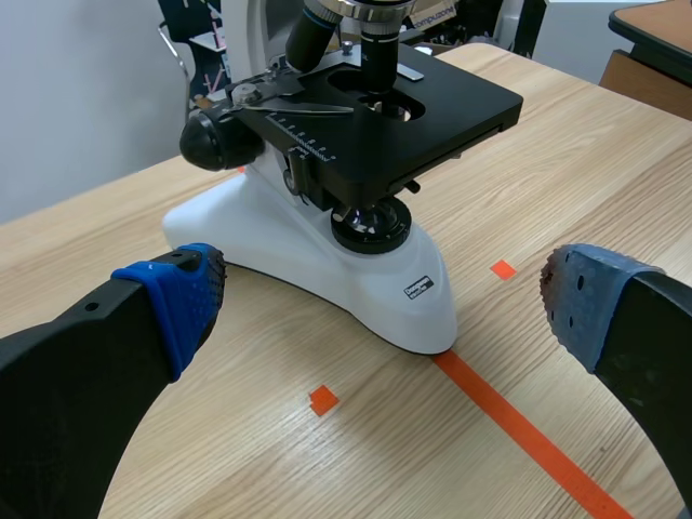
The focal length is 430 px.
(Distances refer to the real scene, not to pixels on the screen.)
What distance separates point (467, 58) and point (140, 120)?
3.458 feet

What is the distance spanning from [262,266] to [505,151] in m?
0.356

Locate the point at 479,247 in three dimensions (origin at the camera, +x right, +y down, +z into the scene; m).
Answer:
(0.132, -0.021, 0.434)

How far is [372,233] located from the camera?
1.070 ft

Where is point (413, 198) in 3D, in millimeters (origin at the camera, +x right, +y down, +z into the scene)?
(73, -79, 488)

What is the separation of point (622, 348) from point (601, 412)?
277mm

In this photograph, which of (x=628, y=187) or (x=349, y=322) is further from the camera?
(x=628, y=187)

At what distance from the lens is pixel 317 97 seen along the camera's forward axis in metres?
0.264

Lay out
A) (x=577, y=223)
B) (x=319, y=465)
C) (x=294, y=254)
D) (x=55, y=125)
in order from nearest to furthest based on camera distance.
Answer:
(x=319, y=465) < (x=294, y=254) < (x=577, y=223) < (x=55, y=125)

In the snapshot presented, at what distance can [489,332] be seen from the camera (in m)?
0.366

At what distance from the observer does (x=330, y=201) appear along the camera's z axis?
269 mm

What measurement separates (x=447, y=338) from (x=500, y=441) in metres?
0.082

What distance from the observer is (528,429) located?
30.8cm

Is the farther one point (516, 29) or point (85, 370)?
point (516, 29)

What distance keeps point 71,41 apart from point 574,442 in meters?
1.342

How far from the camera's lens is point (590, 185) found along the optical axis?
19.72 inches

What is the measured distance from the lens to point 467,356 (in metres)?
0.350

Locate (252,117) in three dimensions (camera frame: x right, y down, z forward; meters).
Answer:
(-0.061, -0.094, 0.266)

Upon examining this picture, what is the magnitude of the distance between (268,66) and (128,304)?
26.0 centimetres

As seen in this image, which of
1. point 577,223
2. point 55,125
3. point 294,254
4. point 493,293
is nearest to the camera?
point 294,254

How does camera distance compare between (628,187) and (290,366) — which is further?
(628,187)

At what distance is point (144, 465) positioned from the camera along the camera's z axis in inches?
11.62

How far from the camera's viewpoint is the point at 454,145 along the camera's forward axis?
0.787ft
